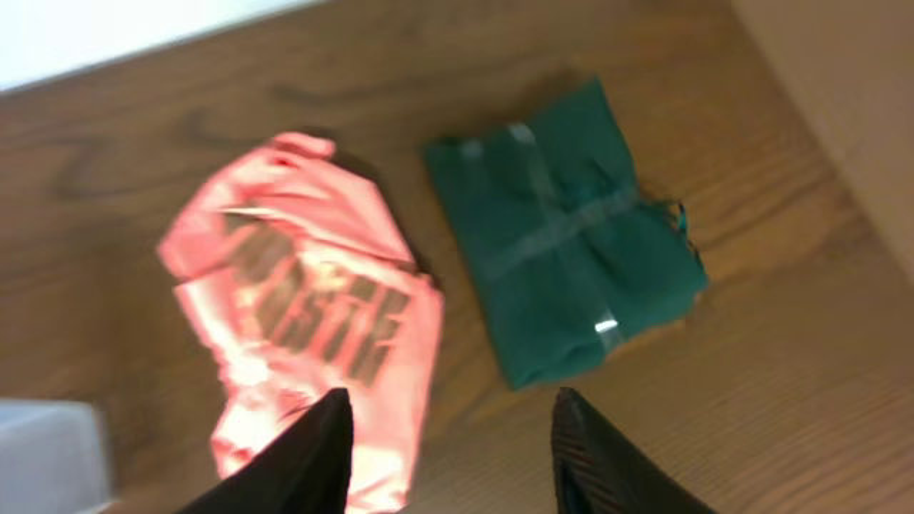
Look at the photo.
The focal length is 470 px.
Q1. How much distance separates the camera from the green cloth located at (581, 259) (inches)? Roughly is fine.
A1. Roughly 12 in.

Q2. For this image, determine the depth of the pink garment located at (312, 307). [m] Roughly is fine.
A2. Roughly 0.28 m.

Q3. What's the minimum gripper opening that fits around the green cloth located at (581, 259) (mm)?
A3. Roughly 129 mm.

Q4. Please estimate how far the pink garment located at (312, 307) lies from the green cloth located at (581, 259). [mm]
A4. Roughly 171 mm.

